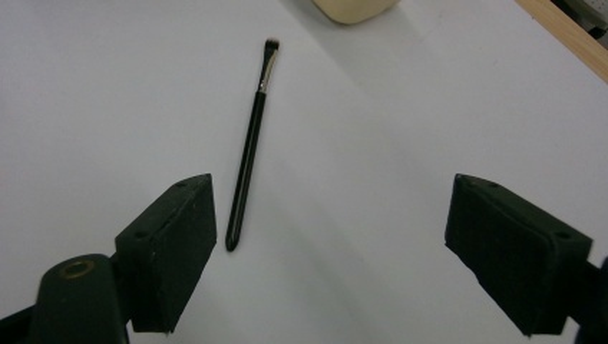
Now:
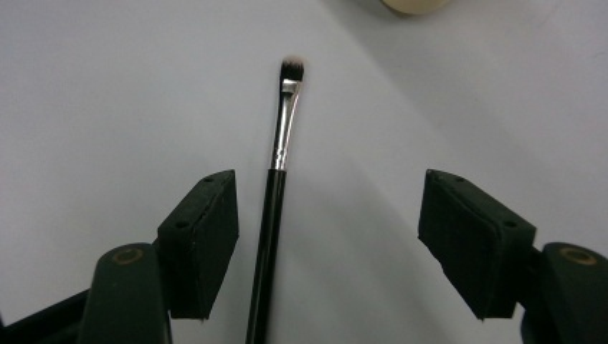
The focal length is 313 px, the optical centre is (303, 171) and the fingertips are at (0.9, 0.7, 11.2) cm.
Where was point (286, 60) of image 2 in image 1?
[268, 39]
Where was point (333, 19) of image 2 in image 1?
[297, 23]
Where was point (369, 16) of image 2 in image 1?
[318, 23]
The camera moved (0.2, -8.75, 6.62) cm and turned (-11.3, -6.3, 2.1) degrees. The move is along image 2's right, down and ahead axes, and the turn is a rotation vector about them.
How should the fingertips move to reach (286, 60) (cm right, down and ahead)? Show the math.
In image 1: (268, 39)
Lens distortion: small
Corrected for the turn = (268, 39) rotated by (11.3, 6.3, -2.1) degrees = (294, -39)
Shift in y = -39 - 60 = -99 px
Pixels from centre = -39 - 171 = -210 px
Depth = (focal length * move down - pixels from centre * move ahead) / shift = (313 * (-8.75) - (-210) * 6.62) / (-99) = (-2738.75 - (-1390.2)) / (-99) = -1348.55 / (-99) = 13.6 cm
Right of the camera = (x - centre x) * depth / focal length = (286 - 303) * 13.6 / 313 = -0.7 cm
Down from the camera = (y - centre y) * depth / focal length = (60 - 171) * 13.6 / 313 = -4.8 cm
From the fingertips = (right, down, depth) - fingertips = (-0.7, -4.8, 13.6) - (0.9, 0.7, 11.2) = (-1.6, -5.5, 2.4) cm
Would closing now pinch that exact spot? no
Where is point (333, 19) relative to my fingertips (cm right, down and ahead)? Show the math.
In image 1: (297, 23)
Lens distortion: small
Corrected for the turn = (297, 23) rotated by (11.3, 6.3, -2.1) degrees = (326, -62)
Shift in y = -62 - 19 = -81 px
Pixels from centre = -62 - 171 = -233 px
Depth = (focal length * move down - pixels from centre * move ahead) / shift = (313 * (-8.75) - (-233) * 6.62) / (-81) = (-2738.75 - (-1542.46)) / (-81) = -1196.29 / (-81) = 14.8 cm
Right of the camera = (x - centre x) * depth / focal length = (333 - 303) * 14.8 / 313 = 1.4 cm
Down from the camera = (y - centre y) * depth / focal length = (19 - 171) * 14.8 / 313 = -7.2 cm
From the fingertips = (right, down, depth) - fingertips = (1.4, -7.2, 14.8) - (0.9, 0.7, 11.2) = (0.5, -7.9, 3.6) cm
Would closing now pinch that exact spot? no
